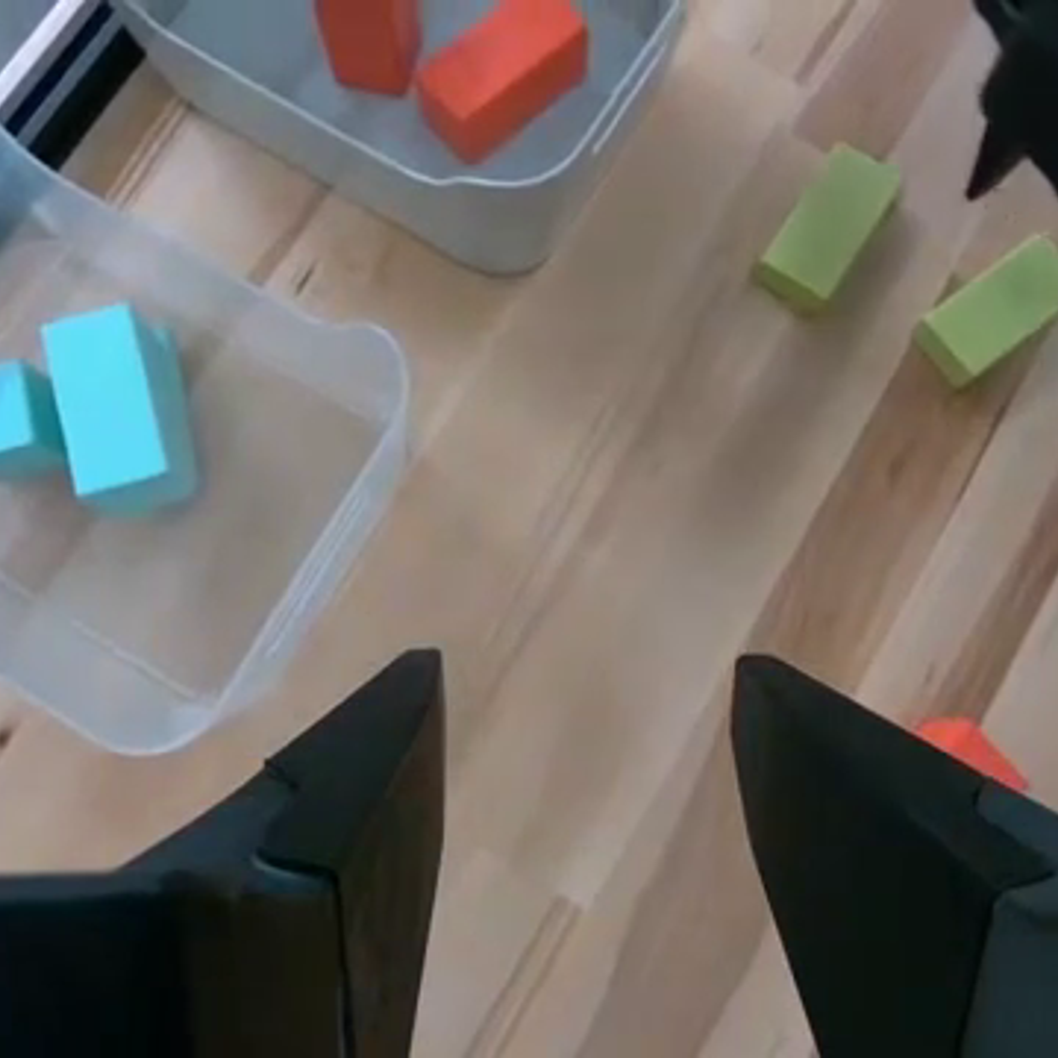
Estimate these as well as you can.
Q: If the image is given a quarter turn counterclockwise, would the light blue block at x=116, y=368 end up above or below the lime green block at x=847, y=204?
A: Below
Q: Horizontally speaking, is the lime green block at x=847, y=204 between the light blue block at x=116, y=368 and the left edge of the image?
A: No
